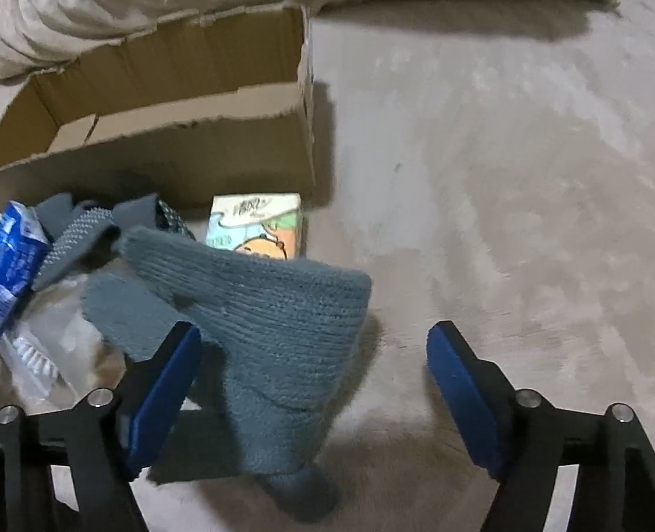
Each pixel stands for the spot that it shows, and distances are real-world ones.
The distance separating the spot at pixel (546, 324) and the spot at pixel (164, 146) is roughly 0.203 m.
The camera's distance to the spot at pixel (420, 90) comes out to 0.233 m.
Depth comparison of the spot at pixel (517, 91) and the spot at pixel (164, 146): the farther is the spot at pixel (517, 91).
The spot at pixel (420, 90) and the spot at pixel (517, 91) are 0.083 m apart.
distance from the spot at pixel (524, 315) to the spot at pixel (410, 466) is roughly 0.087 m
